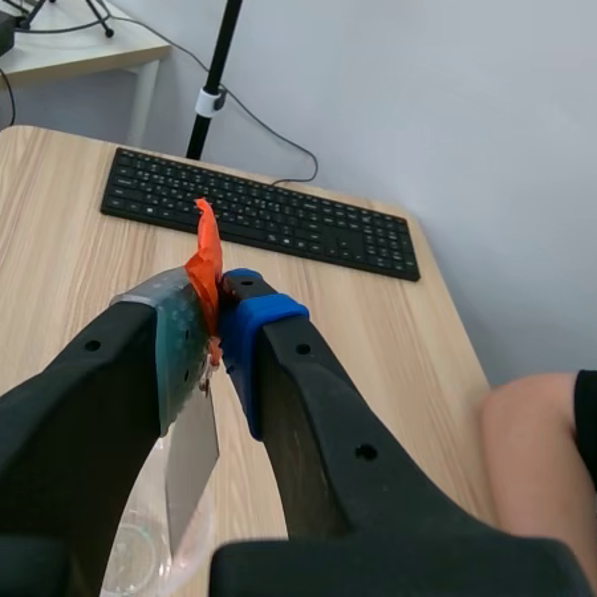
Prompt: Roughly how long would you say the black keyboard is, in meters?
Response: about 0.407 meters

Prompt: distance camera the black keyboard
(Unit: meters)
Response: about 0.624 meters

